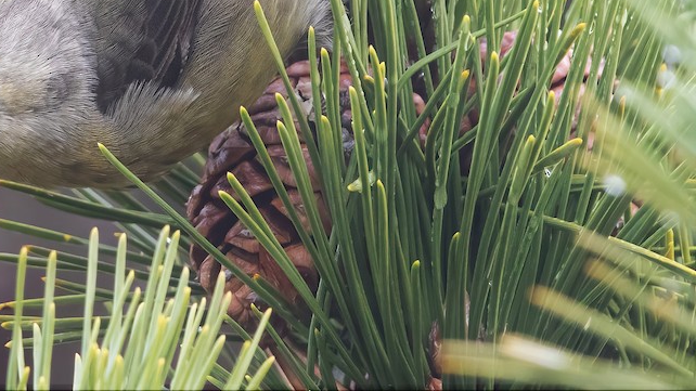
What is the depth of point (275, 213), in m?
4.358
